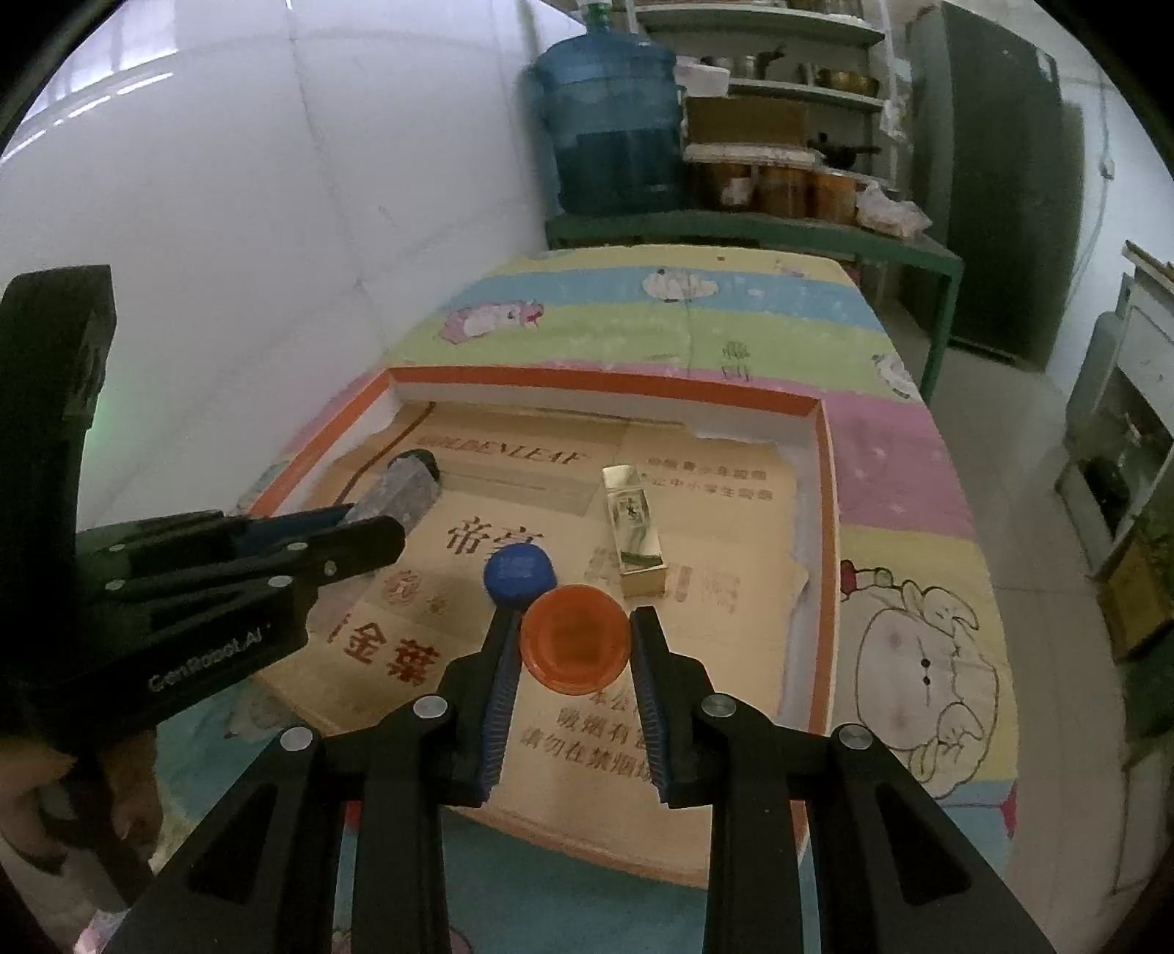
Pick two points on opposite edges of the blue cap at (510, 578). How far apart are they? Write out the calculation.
True size ≈ 3.0 cm
Edge pixels: (488, 595), (546, 554)
Size in the image = sqrt((546 - 488)^2 + (595 - 554)^2) = 71 px
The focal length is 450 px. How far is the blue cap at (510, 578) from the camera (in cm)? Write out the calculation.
Distance = focal length * true size / size in the image = 450 * 3.0 / 71 = 19.0 cm
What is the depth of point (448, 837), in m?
0.12
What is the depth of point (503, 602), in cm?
18.2
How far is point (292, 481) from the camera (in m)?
0.25
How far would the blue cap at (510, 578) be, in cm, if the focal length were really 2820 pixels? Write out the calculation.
Distance = focal length * true size / size in the image = 2820 * 3.0 / 71 = 119.2 cm
